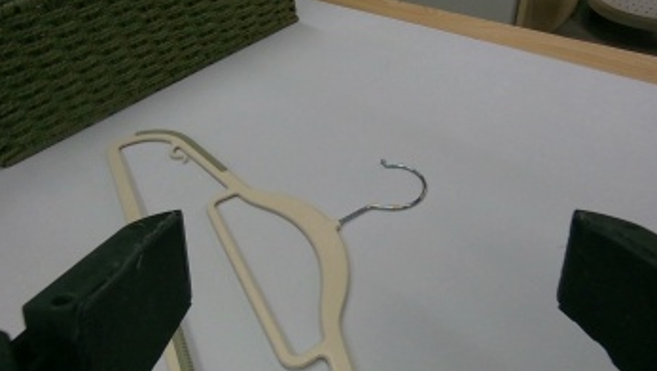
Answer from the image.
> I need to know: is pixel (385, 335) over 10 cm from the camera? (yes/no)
yes
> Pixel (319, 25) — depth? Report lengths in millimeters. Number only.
535
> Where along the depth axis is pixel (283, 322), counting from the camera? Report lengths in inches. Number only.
9.3
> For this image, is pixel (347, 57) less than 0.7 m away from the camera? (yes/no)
yes
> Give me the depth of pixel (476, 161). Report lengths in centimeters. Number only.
31.6
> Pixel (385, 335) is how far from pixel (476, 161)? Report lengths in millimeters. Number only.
160
